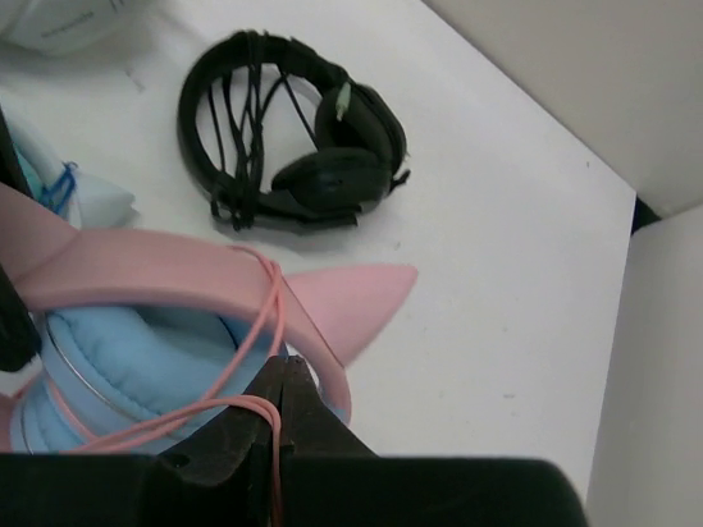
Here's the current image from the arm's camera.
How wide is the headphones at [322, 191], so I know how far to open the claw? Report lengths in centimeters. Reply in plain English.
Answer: I'd estimate 17.3 cm.
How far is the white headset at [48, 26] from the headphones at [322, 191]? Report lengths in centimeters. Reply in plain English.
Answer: Just about 21.0 cm.
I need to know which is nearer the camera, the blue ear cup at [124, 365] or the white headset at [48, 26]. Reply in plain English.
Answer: The closer one is the blue ear cup.
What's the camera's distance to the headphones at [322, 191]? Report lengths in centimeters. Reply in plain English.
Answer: The depth is 36.7 cm.
